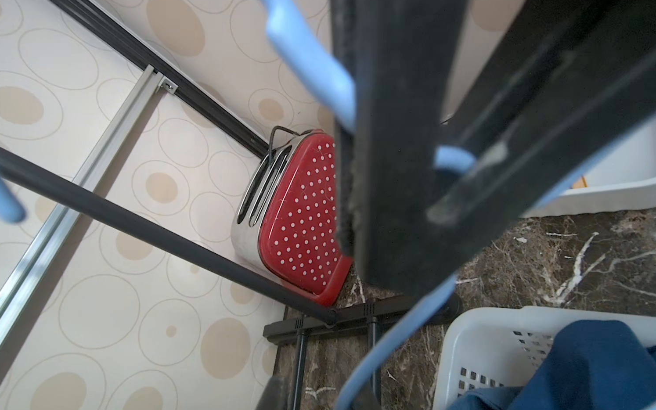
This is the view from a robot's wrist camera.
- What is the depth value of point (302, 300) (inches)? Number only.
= 17.0
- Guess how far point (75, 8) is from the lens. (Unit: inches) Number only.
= 21.0
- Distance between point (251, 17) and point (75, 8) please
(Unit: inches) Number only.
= 12.6
